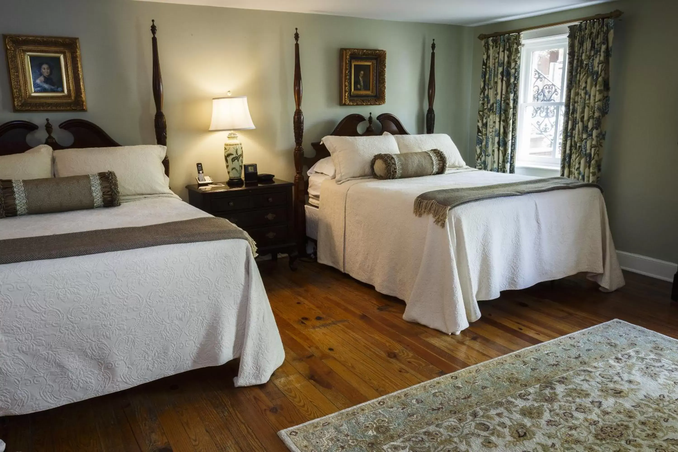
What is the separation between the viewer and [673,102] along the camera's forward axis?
378 cm

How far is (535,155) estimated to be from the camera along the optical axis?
16.2 ft

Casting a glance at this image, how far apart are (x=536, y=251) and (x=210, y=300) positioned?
2.17m

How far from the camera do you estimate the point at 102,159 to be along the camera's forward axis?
11.1 ft

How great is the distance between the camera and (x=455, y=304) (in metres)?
2.97

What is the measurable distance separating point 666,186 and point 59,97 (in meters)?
4.47

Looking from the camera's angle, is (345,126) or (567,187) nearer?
(567,187)

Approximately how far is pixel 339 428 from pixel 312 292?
5.67ft

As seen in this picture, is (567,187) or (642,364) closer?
(642,364)

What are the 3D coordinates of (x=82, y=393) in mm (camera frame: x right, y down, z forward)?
(-1075, 703, 2176)

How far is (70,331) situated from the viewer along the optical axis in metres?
2.09

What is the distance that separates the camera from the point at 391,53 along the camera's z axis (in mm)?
4980

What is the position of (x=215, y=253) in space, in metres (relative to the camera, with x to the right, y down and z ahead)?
(-0.56, 0.12, 2.36)

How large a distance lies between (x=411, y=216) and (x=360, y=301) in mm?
732

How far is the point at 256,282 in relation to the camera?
2.46 m

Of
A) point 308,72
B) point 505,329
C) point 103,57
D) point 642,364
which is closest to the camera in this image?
point 642,364

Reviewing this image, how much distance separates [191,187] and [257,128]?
2.55 ft

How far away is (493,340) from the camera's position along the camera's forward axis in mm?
2949

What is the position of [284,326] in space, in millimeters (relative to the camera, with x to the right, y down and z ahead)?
(-334, 615, 3186)

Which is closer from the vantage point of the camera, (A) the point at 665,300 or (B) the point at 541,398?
(B) the point at 541,398

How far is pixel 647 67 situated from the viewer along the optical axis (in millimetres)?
3895

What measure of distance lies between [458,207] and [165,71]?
8.18 ft

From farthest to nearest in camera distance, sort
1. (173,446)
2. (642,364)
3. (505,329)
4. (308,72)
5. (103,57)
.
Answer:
(308,72)
(103,57)
(505,329)
(642,364)
(173,446)
